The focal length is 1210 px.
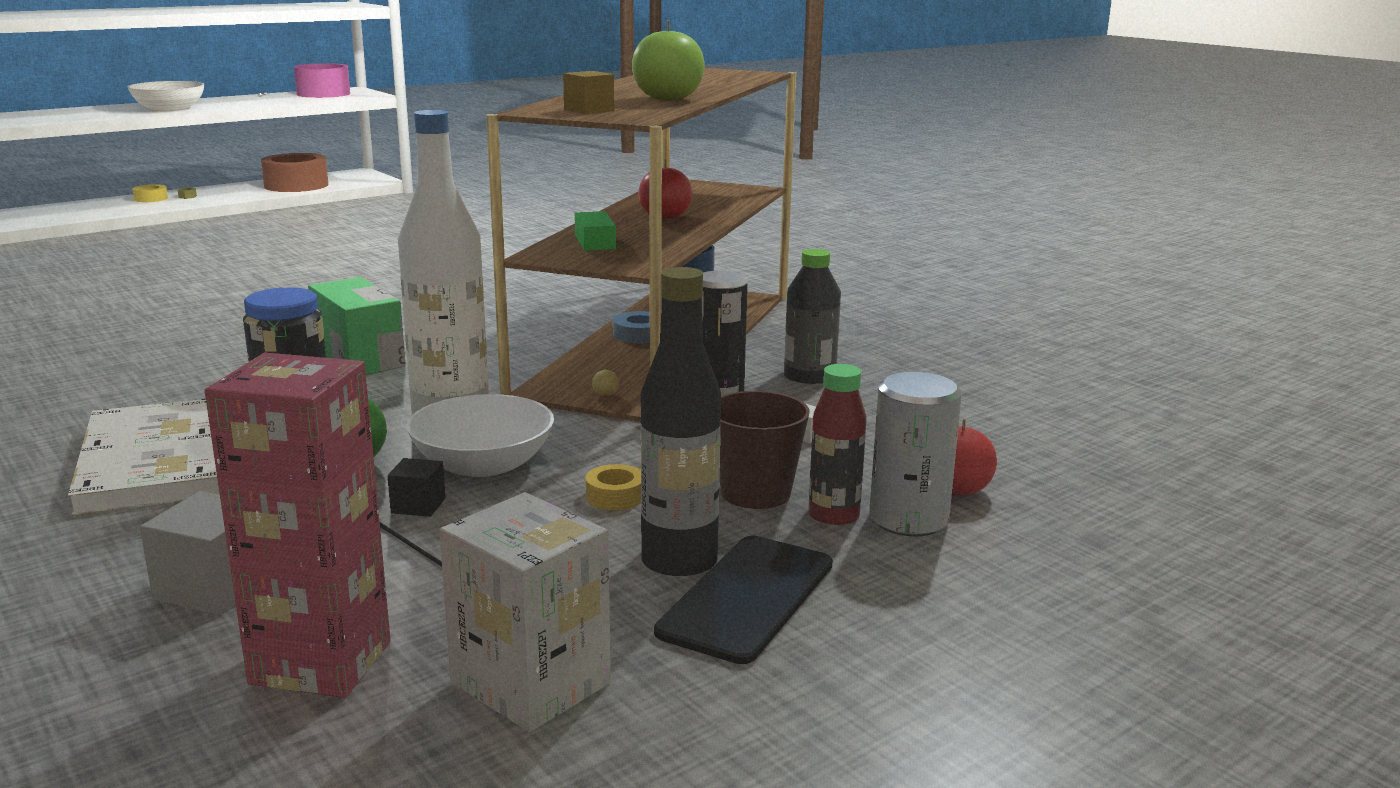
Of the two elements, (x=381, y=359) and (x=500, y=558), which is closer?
(x=500, y=558)

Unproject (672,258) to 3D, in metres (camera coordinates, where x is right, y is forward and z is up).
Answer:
(-0.028, 1.214, 0.136)

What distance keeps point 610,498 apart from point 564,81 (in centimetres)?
42.0

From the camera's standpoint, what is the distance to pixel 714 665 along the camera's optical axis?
2.661 feet

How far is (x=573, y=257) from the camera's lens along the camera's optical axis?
47.71 inches

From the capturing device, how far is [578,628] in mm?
751

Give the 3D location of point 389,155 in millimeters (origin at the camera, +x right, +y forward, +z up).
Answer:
(-645, 2506, 495)

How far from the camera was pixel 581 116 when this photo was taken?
113.9 centimetres

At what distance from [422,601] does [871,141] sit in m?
2.090

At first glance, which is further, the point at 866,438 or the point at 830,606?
the point at 866,438

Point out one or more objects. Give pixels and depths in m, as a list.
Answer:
- bottle (680, 437): 0.878 m
- block (416, 487): 0.997 m

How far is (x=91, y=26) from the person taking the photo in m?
1.788

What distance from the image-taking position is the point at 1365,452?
1157 mm

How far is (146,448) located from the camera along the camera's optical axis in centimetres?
108.0

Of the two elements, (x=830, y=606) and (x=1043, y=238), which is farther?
(x=1043, y=238)

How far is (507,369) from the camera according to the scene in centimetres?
123.0

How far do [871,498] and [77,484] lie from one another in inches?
26.13

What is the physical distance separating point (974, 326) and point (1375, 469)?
0.500 meters
